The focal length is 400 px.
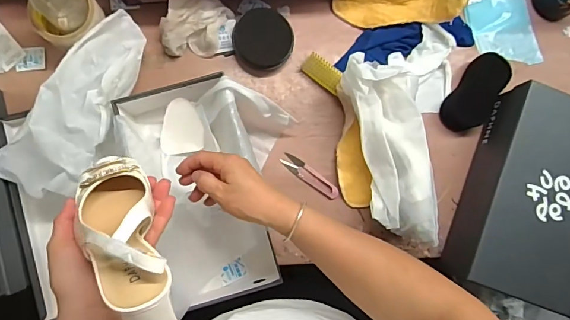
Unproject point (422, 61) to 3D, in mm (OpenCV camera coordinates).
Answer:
(220, -158, 659)

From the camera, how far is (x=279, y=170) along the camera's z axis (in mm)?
630

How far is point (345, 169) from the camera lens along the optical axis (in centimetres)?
62.7

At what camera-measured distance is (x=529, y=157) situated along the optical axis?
1.862 feet

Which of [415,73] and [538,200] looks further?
[415,73]

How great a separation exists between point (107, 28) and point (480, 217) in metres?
0.586

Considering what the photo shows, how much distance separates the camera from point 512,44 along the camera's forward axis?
2.251 feet

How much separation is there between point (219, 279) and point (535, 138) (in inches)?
19.35

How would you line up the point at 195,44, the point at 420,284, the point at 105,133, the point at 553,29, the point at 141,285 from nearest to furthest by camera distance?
the point at 141,285 < the point at 420,284 < the point at 105,133 < the point at 195,44 < the point at 553,29

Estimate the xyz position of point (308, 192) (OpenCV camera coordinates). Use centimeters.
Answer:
(3.6, 5.1, 62.8)

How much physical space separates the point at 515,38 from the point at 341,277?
1.742 feet

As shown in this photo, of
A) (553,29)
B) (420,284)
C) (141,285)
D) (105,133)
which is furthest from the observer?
(553,29)

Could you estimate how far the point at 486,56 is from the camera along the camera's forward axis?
650 millimetres

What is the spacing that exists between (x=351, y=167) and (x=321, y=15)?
25.3cm

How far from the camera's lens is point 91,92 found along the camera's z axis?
55.1 centimetres

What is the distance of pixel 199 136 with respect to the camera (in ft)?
1.896

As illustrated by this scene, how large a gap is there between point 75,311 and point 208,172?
0.645 ft

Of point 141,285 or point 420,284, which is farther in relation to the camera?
point 420,284

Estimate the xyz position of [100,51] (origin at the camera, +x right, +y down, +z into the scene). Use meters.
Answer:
(-0.256, -0.150, 0.555)

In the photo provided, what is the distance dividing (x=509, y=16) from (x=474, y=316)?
54.1 centimetres

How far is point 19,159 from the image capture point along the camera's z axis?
544 millimetres

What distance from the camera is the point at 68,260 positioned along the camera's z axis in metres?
0.352
